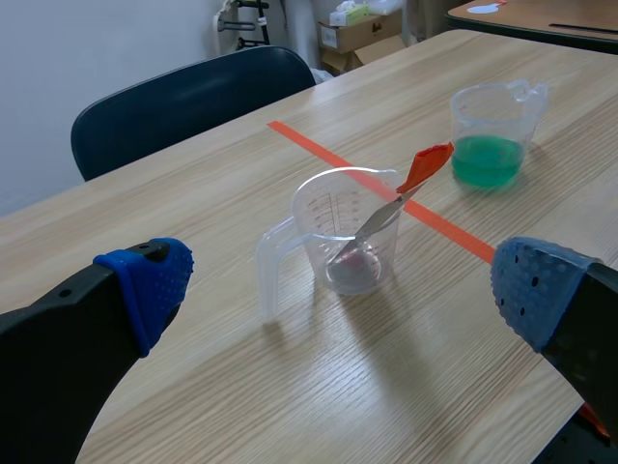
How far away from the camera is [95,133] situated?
57.5 cm

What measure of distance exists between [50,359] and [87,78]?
1.778 metres

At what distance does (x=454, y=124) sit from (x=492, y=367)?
0.833ft

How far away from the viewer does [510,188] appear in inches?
16.68

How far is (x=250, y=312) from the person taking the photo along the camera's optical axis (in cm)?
34.6

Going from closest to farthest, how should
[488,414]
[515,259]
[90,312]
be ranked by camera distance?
[90,312], [515,259], [488,414]

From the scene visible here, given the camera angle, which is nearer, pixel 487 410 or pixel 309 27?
pixel 487 410

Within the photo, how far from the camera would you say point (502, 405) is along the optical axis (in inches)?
10.23

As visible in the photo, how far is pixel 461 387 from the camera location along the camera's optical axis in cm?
27.3

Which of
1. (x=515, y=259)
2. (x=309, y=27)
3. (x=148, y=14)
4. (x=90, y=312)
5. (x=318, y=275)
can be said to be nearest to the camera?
(x=90, y=312)

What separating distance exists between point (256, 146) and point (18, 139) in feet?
4.372

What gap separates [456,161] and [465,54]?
0.417m

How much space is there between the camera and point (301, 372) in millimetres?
298

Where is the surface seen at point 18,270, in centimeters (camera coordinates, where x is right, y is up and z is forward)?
(-33.8, -3.5, 43.3)

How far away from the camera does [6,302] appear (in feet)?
1.301

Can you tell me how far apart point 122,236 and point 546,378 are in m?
0.448

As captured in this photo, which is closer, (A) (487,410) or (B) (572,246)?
(A) (487,410)

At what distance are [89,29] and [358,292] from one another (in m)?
1.654

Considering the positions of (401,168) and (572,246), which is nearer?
(572,246)

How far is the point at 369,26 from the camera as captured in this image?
194.6 cm

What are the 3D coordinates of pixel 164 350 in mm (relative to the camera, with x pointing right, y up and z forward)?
(-128, -96, 328)

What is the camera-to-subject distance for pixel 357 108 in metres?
0.617

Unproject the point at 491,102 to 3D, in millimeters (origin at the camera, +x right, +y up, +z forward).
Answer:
(207, 158, 436)
